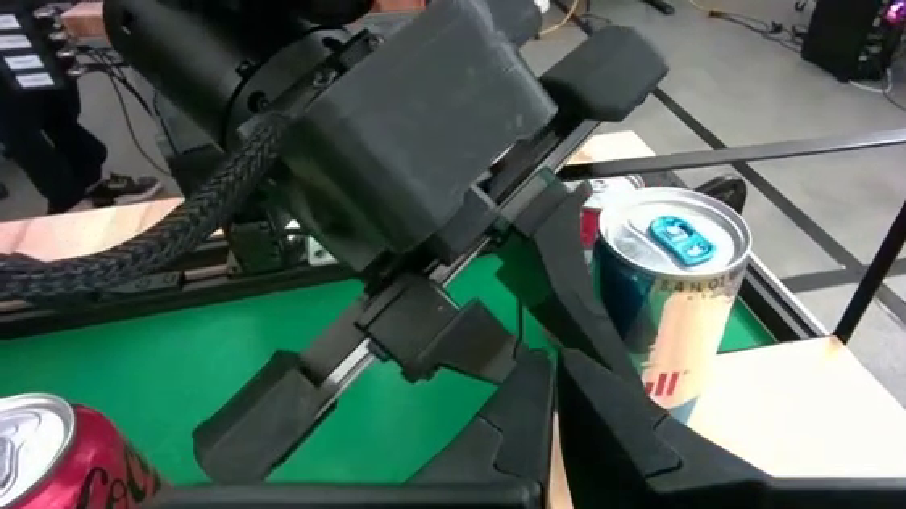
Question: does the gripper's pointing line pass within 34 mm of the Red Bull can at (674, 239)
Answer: No.

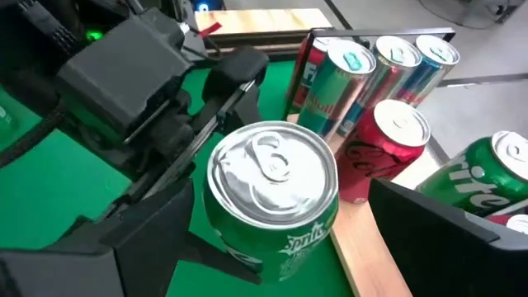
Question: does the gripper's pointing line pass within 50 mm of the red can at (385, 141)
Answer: No.

